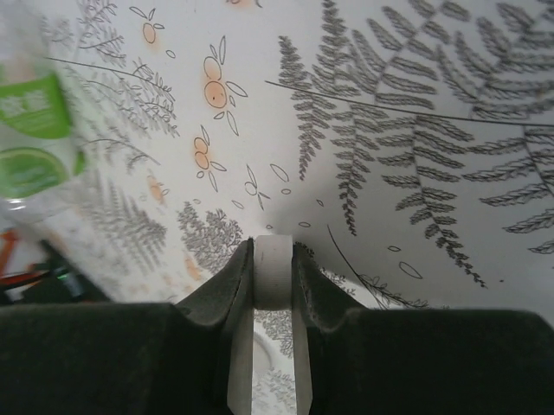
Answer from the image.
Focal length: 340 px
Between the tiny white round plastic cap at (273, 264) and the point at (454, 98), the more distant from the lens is the tiny white round plastic cap at (273, 264).
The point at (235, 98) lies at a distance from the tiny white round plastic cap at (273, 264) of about 6.6 centimeters.
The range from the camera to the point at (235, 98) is 13.1 centimeters.
